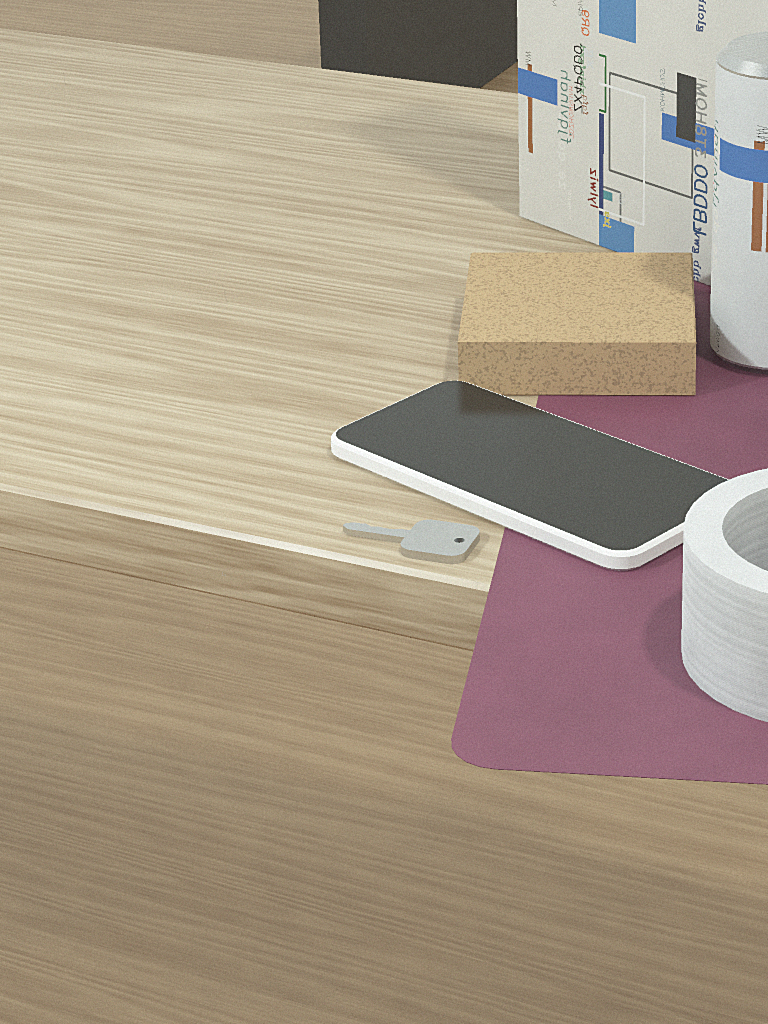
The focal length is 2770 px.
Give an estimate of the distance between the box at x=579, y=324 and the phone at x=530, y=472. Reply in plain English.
They're about 107 millimeters apart.
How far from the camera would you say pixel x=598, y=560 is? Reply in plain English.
1010 millimeters, roughly.
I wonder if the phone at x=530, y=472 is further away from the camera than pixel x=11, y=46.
no
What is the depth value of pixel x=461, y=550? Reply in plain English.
About 1020 millimeters.
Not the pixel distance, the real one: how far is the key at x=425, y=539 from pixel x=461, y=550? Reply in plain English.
My estimate is 16 millimeters.
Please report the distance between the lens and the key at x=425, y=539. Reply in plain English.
The camera is 1029 millimeters from the key at x=425, y=539.
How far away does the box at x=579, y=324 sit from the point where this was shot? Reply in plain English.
It's roughly 1147 millimeters from the lens.
